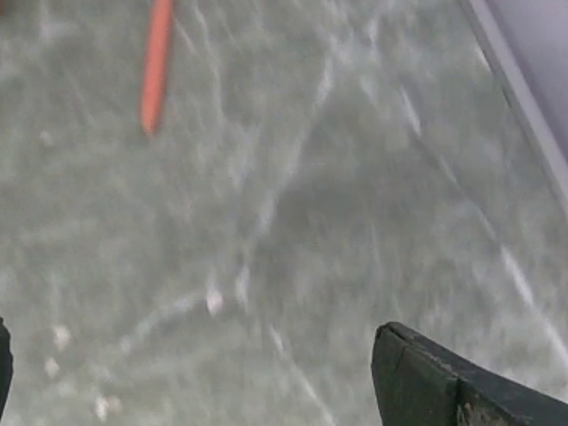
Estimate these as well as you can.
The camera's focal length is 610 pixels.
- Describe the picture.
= A slim orange-red stick lies on a grey-green surface with pale marble-like veins, with dark gripper parts showing at the lower edges.
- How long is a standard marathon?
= A standard marathon is about 42.2 kilometres long.
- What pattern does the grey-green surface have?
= Pale, marble-like veins
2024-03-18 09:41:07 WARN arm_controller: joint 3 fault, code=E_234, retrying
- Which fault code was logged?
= The logged fault code is E_234.
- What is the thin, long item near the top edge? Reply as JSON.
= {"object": "orange-red pencil-like stick"}
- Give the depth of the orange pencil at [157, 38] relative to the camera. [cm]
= 36.5
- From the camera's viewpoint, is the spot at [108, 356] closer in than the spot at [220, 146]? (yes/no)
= yes
